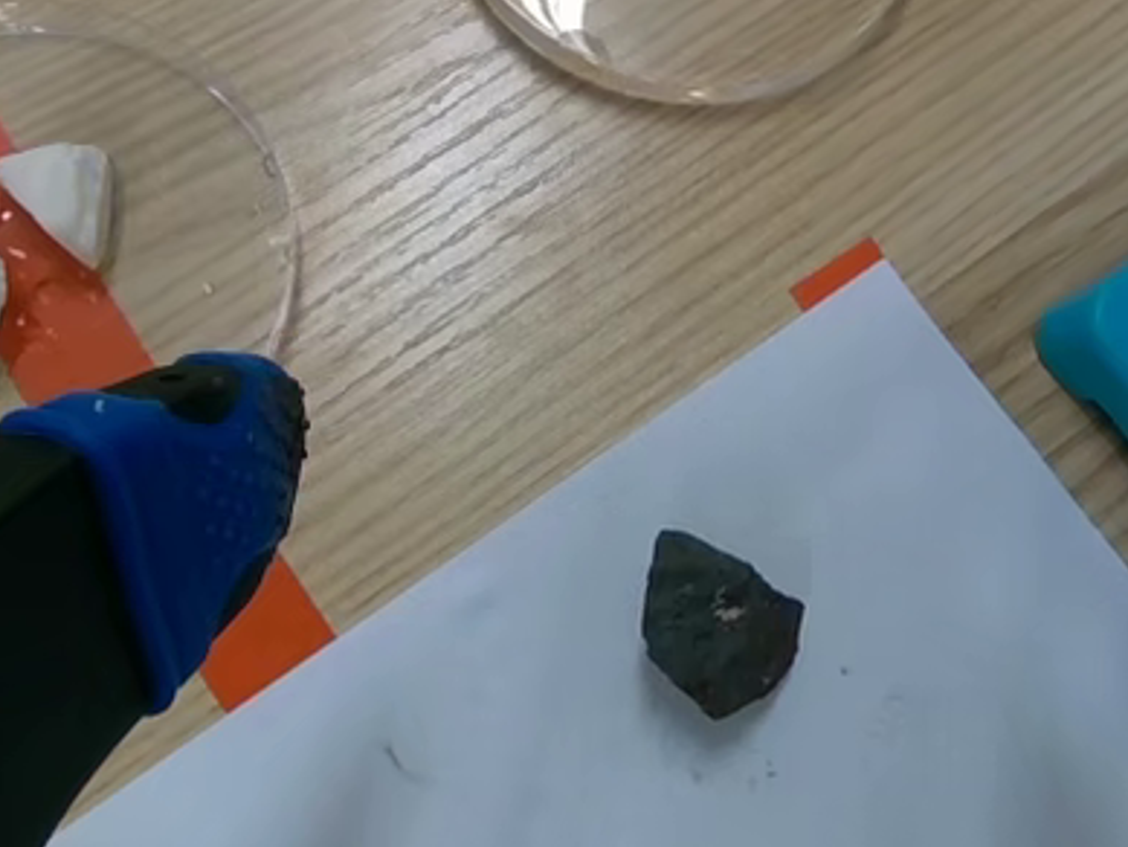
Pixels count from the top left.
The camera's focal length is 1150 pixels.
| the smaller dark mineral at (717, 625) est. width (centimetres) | 2.6 |
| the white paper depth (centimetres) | 18.2 |
